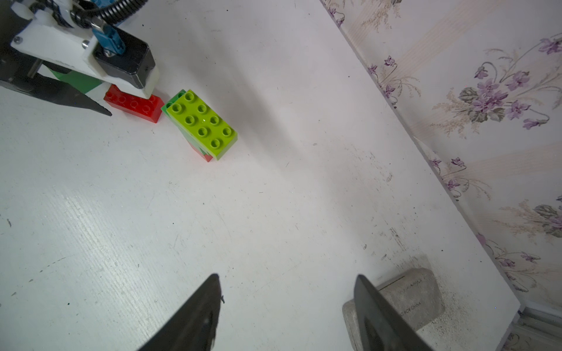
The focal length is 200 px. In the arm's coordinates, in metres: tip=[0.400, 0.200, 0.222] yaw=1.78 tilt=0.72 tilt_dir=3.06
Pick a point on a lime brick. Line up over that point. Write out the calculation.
Lime brick: pixel (200, 121)
Going straight down, the gripper lands at: (249, 243)
Error right in the picture ≈ -0.064 m
Error up in the picture ≈ 0.120 m
Picture right, in the arm's axes = (cos(yaw), sin(yaw)) = (cos(1.78), sin(1.78)) = (-0.208, 0.978)
Picture up, in the arm's axes = (-sin(yaw), cos(yaw)) = (-0.978, -0.208)
Move = error right × picture right + error up × picture up = -0.064 × (-0.208, 0.978) + 0.120 × (-0.978, -0.208) = (-0.104, -0.088) m
New position = tip + move = (0.400, 0.200) + (-0.104, -0.088) = (0.296, 0.112) m
Distance to move = √((-0.104)² + (-0.088)²) = 0.136 m
Already lined up (within 0.02 m)? 0.136 ≥ 0.02, so no
